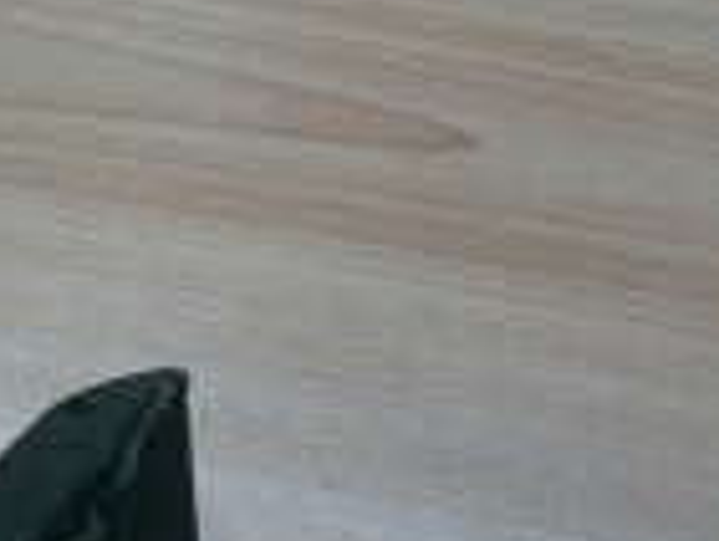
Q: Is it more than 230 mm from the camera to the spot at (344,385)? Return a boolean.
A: false
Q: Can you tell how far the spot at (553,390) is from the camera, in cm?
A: About 13.3 cm from the camera.
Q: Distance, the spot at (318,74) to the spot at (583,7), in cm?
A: Best guess: 3.9 cm.
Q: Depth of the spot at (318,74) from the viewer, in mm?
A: It's roughly 161 mm from the lens.
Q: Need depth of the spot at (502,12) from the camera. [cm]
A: Roughly 16.3 cm from the viewpoint.
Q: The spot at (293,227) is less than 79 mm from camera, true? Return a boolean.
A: false
